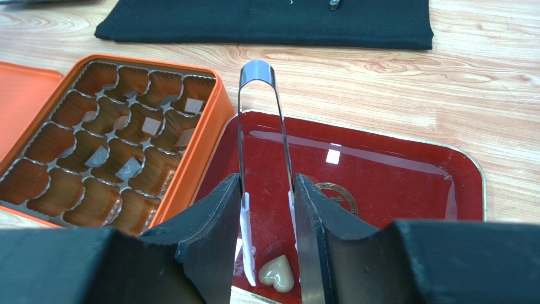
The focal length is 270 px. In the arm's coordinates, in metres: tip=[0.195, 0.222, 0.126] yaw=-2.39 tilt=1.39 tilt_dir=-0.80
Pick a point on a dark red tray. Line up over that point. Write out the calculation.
Dark red tray: pixel (392, 176)
Going straight down, the gripper lands at: (286, 229)
Error right in the image ~ 0.103 m
Error up in the image ~ 0.044 m
Image right, in the arm's axes = (cos(yaw), sin(yaw)) = (cos(-2.39), sin(-2.39)) = (-0.731, -0.683)
Image up, in the arm's axes = (-sin(yaw), cos(yaw)) = (0.683, -0.731)
Move = error right * image right + error up * image up = 0.103 * (-0.731, -0.683) + 0.044 * (0.683, -0.731) = (-0.045, -0.103) m
Target = tip + move = (0.195, 0.222) + (-0.045, -0.103) = (0.150, 0.119) m
Distance to move = sqrt((-0.045)**2 + (-0.103)**2) = 0.112 m
Already lined up (within 0.02 m)? 0.112 >= 0.02, so no
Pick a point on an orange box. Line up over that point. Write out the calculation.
Orange box: pixel (102, 168)
Going straight down, the gripper lands at: (286, 229)
Error right in the image ~ -0.168 m
Error up in the image ~ 0.053 m
Image right, in the arm's axes = (cos(yaw), sin(yaw)) = (cos(-2.39), sin(-2.39)) = (-0.731, -0.683)
Image up, in the arm's axes = (-sin(yaw), cos(yaw)) = (0.683, -0.731)
Move = error right * image right + error up * image up = -0.168 * (-0.731, -0.683) + 0.053 * (0.683, -0.731) = (0.159, 0.076) m
Target = tip + move = (0.195, 0.222) + (0.159, 0.076) = (0.354, 0.298) m
Distance to move = sqrt(0.159**2 + 0.076**2) = 0.176 m
Already lined up (within 0.02 m)? 0.176 >= 0.02, so no
